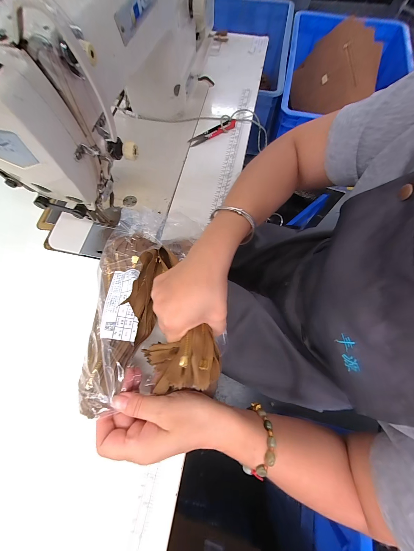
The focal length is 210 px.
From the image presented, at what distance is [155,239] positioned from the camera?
0.309 meters

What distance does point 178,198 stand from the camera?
0.384m

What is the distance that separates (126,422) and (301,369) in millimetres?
287

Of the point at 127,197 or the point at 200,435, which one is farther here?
the point at 127,197

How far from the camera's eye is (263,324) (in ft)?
1.246

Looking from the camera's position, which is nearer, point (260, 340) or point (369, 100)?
point (369, 100)

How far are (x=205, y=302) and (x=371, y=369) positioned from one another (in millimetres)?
176

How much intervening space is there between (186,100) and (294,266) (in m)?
0.427

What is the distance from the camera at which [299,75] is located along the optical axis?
2.270 ft

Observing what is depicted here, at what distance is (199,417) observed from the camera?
0.211m

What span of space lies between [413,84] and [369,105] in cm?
3.5

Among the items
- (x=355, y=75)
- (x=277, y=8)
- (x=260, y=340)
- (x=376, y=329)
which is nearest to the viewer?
(x=376, y=329)

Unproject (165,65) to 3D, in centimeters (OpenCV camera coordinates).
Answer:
(-6.8, -34.5, 34.7)

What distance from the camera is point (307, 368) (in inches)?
14.25

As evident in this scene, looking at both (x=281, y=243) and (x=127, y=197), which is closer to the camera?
(x=127, y=197)

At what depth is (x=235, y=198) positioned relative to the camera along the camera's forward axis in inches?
10.35

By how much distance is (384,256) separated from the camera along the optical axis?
0.205m

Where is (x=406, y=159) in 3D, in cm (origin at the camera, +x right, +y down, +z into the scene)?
(19.1, -11.2, 20.3)

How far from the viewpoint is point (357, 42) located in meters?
0.602

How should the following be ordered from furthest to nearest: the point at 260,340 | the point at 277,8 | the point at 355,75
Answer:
the point at 277,8 → the point at 355,75 → the point at 260,340

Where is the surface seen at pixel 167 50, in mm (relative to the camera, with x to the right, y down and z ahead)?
(-62, -352, 331)

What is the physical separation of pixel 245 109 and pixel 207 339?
467 mm

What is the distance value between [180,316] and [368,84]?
2.924 feet
